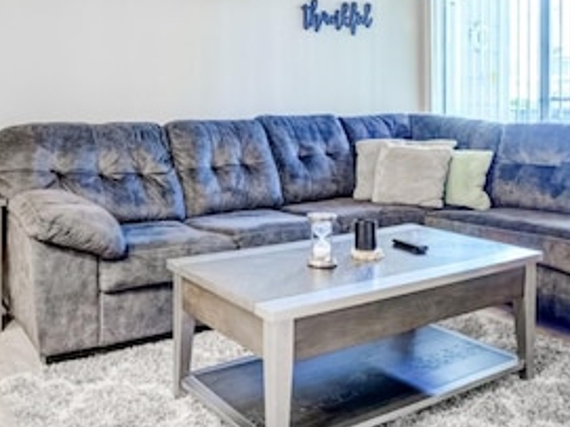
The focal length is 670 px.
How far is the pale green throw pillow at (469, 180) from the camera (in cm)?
392.8
